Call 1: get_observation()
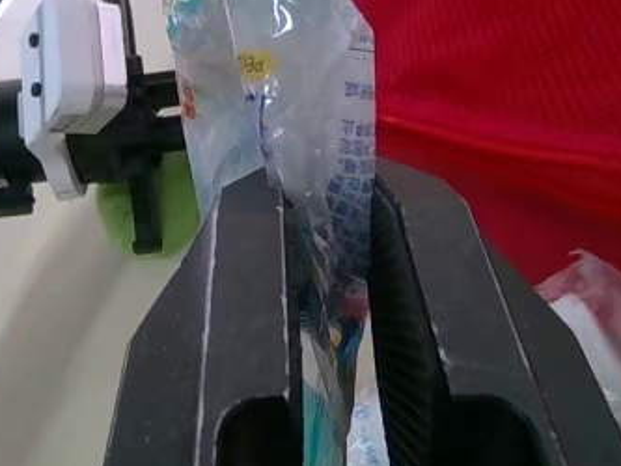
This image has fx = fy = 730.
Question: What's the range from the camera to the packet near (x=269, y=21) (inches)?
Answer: Roughly 3.3 inches.

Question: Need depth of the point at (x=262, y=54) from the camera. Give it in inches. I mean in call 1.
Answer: Roughly 3.3 inches.

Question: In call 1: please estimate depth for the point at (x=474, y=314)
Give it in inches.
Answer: Roughly 2.6 inches.

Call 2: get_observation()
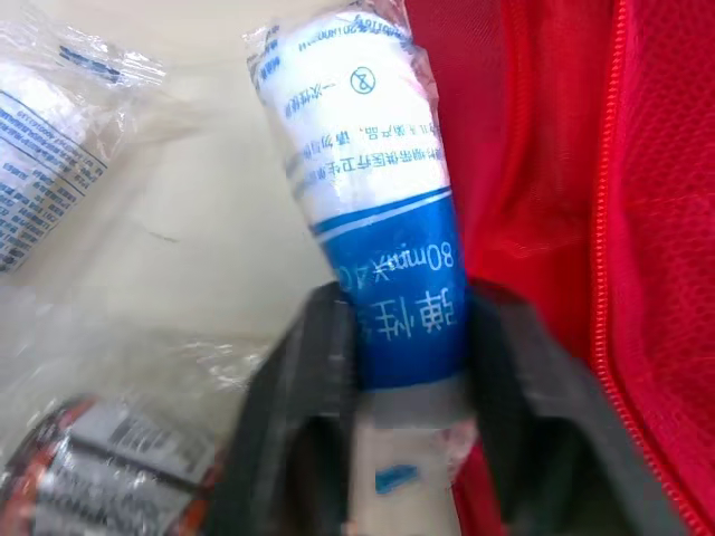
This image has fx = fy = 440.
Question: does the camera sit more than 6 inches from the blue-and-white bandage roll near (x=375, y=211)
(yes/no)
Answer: No.

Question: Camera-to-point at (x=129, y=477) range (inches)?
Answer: Roughly 3.3 inches.

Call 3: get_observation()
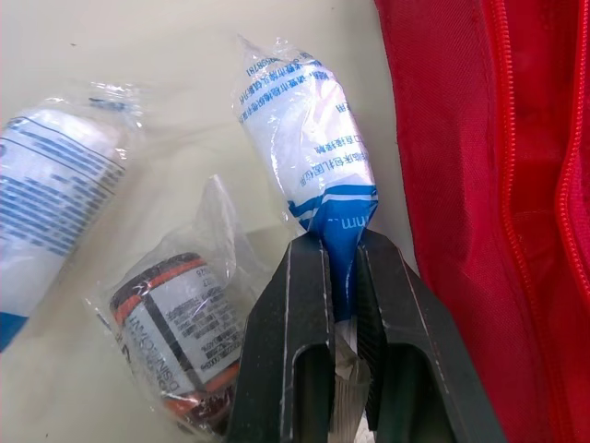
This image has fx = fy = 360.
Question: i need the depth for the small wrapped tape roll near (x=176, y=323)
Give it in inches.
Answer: Roughly 3.7 inches.

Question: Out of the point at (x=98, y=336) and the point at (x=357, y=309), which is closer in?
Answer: The point at (x=357, y=309).

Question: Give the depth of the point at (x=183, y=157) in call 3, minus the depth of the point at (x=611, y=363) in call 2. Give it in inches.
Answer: 1.3 inches.

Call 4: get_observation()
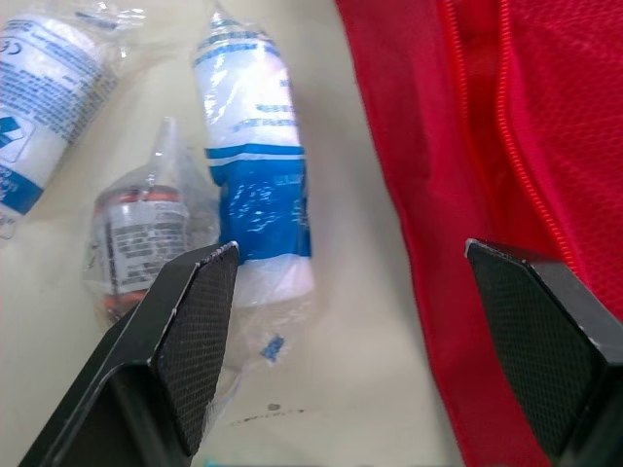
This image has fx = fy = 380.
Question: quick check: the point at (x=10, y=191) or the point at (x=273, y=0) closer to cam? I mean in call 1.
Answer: The point at (x=273, y=0).

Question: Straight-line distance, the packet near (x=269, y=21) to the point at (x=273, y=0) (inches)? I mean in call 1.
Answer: Roughly 0.1 inches.

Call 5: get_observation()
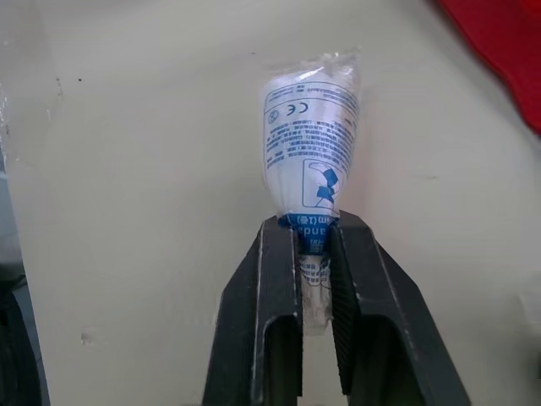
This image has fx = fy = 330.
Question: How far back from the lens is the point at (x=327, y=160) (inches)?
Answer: Roughly 3.5 inches.

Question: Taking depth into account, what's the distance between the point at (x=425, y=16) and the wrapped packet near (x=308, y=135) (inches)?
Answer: Roughly 3.9 inches.

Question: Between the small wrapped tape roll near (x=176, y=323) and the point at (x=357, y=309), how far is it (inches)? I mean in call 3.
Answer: Roughly 1.9 inches.

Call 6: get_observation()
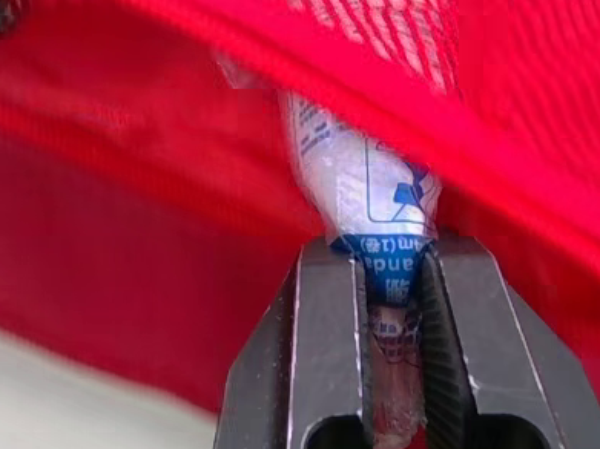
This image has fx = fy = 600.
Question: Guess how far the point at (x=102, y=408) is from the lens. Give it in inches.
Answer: Roughly 4.3 inches.

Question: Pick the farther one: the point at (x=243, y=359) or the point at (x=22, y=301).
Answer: The point at (x=22, y=301).

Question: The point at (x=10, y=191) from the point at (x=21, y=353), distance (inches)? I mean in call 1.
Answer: Roughly 3.6 inches.

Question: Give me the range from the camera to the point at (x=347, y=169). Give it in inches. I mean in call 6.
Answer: Roughly 3.2 inches.

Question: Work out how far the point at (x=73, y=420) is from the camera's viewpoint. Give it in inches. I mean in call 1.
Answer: Roughly 12.3 inches.

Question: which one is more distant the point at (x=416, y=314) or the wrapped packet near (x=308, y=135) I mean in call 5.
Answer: The wrapped packet near (x=308, y=135).

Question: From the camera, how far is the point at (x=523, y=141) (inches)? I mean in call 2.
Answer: Roughly 3.8 inches.

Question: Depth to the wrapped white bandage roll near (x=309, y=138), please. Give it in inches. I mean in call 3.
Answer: Roughly 3.4 inches.

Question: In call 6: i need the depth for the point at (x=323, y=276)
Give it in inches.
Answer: Roughly 2.9 inches.

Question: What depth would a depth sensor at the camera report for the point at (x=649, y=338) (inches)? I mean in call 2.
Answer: Roughly 3.6 inches.

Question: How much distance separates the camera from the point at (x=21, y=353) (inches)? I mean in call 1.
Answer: Roughly 14.1 inches.

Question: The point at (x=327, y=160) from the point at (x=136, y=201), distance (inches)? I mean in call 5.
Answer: Roughly 3.0 inches.

